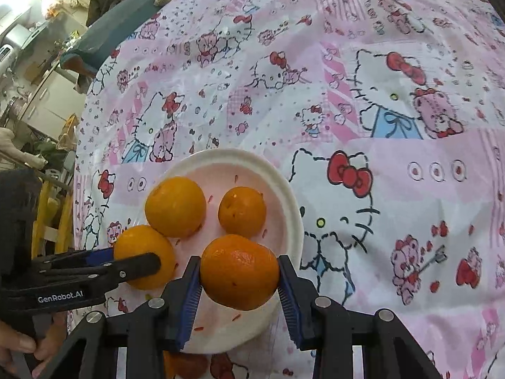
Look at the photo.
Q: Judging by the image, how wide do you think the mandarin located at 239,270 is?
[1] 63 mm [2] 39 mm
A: 2
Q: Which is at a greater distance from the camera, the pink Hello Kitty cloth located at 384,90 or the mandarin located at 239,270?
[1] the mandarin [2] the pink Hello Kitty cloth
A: 2
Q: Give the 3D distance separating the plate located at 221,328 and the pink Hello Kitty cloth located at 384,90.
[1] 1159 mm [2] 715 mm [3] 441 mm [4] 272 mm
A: 4
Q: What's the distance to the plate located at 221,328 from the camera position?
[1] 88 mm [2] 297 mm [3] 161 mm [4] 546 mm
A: 3
